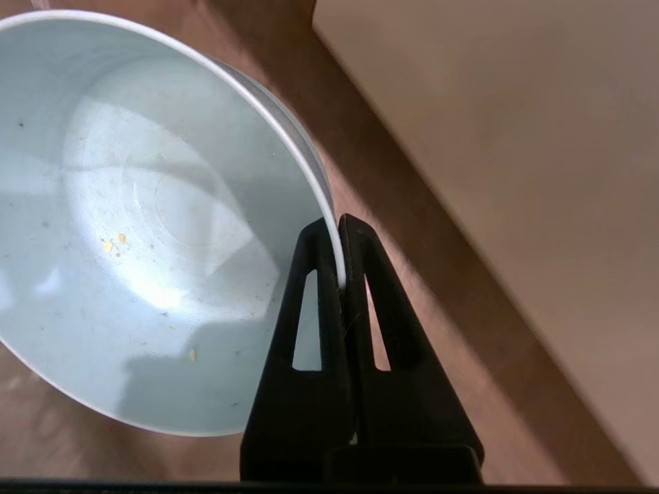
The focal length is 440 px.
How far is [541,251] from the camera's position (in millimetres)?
403

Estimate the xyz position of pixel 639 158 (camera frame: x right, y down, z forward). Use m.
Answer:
(0.173, -0.050, 0.258)

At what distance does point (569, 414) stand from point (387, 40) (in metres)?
0.551

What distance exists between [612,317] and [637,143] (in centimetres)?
18.4

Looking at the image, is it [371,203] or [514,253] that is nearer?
[514,253]

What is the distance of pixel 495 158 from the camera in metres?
0.367

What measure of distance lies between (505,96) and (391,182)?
29.4 cm

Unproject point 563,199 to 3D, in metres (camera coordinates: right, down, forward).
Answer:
(0.171, -0.035, 0.333)

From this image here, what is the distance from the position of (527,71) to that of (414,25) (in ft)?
0.342

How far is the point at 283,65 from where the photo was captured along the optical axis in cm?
58.9

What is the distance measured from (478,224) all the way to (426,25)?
213 millimetres

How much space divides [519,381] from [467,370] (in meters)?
0.076

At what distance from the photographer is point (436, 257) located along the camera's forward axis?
607 mm

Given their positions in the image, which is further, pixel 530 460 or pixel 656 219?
pixel 530 460

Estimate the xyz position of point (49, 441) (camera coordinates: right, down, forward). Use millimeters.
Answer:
(-345, 240, 518)

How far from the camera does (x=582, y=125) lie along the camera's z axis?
0.274m

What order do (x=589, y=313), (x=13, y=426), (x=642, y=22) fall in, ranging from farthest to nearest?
1. (x=13, y=426)
2. (x=589, y=313)
3. (x=642, y=22)

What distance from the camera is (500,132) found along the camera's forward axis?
1.126 ft

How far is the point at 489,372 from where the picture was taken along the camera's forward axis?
611 mm

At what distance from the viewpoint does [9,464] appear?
50.9 centimetres

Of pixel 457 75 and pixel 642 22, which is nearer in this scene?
pixel 642 22

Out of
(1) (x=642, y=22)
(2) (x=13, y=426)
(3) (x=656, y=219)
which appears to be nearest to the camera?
(1) (x=642, y=22)

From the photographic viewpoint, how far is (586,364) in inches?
18.36
